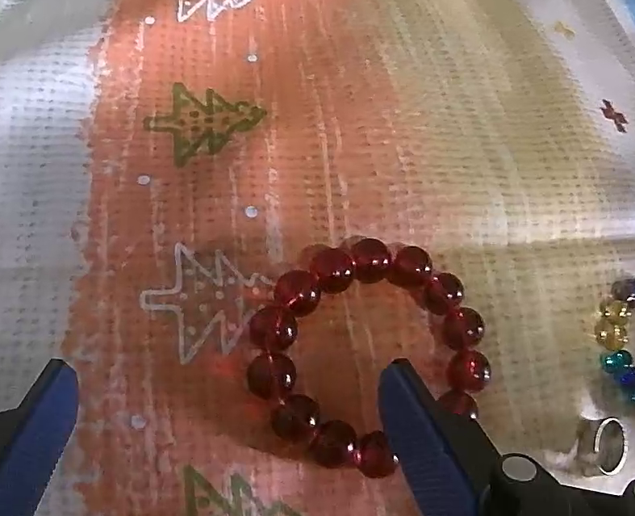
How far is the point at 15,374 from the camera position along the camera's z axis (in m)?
0.119

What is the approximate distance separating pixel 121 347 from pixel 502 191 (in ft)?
0.459

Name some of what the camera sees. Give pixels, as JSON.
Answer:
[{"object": "red bead bracelet", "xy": [369, 350]}]

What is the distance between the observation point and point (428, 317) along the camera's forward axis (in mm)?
151

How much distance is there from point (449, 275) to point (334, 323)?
0.039 metres

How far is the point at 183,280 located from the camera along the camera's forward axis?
0.142 meters

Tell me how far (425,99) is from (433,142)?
0.071 ft

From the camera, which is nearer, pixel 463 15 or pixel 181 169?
pixel 181 169

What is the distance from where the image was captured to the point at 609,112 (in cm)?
20.7

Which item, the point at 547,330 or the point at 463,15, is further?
the point at 463,15

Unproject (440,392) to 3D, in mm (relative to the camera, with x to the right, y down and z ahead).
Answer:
(38, 40, 142)

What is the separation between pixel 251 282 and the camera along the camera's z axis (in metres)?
0.146

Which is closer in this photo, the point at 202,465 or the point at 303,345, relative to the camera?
the point at 202,465

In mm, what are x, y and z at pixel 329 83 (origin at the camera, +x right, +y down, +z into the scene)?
(6, -66, 182)

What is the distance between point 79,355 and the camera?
12.6 cm

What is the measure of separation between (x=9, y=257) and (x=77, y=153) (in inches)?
1.70

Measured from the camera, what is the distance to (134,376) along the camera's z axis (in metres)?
0.128

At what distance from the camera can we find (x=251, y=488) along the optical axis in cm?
12.2
